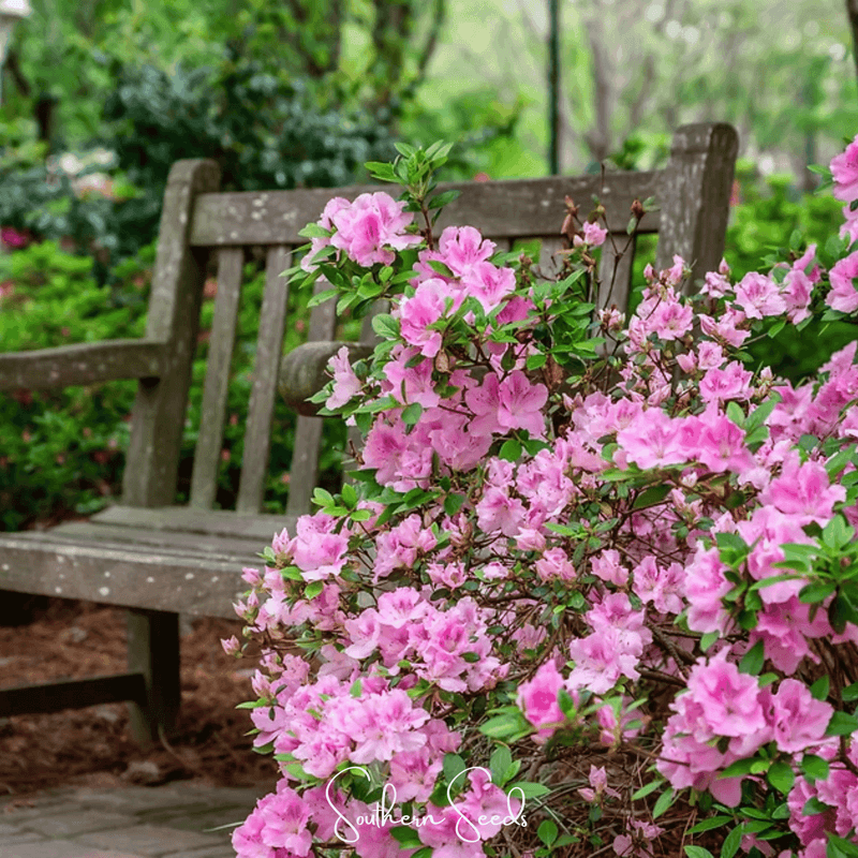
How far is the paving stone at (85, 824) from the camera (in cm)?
270.1
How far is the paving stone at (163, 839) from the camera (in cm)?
256.4
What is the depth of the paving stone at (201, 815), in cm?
277.0
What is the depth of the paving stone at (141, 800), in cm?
295.5
